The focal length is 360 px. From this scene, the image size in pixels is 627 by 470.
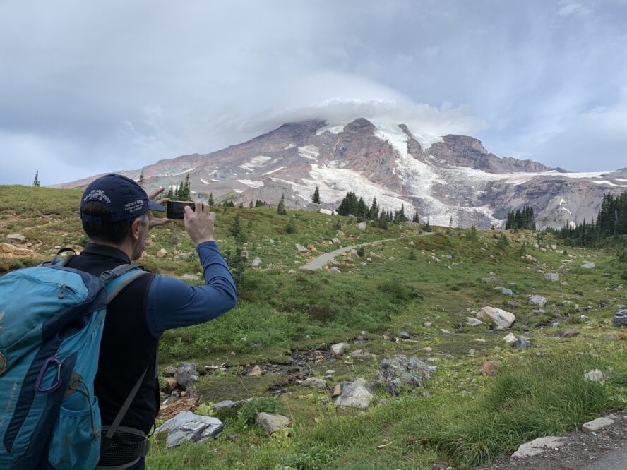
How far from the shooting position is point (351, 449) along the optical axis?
4723mm

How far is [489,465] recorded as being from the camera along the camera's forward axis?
377 centimetres

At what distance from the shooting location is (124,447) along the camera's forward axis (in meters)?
2.44

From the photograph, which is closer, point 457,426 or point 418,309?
point 457,426

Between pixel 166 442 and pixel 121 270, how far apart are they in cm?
470

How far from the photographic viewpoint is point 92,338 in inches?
80.4

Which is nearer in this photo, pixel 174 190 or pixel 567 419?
pixel 567 419

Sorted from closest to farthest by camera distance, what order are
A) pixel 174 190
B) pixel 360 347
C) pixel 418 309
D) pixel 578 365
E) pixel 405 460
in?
pixel 405 460, pixel 578 365, pixel 360 347, pixel 418 309, pixel 174 190

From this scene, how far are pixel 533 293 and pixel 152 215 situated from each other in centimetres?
2746

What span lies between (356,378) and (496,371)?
3.41 m

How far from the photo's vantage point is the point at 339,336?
1487cm

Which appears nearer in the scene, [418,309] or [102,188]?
[102,188]

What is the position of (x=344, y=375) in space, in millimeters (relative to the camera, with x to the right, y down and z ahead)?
(856, 3907, 10047)

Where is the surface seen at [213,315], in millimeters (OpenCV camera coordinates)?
(-699, 561, 2521)

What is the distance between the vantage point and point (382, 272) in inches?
1228

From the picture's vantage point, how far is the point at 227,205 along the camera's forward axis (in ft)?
185

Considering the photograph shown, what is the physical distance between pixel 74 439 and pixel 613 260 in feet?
173

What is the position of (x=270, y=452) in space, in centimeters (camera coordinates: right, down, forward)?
(-60, 301, 500)

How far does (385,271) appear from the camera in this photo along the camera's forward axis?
32.0 m

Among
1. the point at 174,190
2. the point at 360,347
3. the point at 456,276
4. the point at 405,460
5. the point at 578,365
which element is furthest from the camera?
the point at 174,190

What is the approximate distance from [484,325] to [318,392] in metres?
11.9

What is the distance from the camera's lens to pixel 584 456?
3.53 m

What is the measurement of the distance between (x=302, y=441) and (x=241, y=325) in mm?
9192
